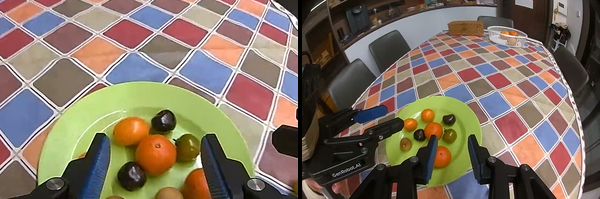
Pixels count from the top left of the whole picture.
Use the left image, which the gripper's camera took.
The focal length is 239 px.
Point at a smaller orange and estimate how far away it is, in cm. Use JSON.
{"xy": [131, 130], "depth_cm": 23.3}
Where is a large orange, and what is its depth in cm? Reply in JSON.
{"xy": [155, 154], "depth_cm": 21.7}
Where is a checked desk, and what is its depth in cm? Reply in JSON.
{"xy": [119, 17], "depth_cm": 44.6}
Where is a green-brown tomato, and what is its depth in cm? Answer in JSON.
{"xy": [188, 147], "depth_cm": 23.5}
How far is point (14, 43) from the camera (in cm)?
36.5
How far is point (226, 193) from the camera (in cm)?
8.0
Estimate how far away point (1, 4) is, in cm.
46.1
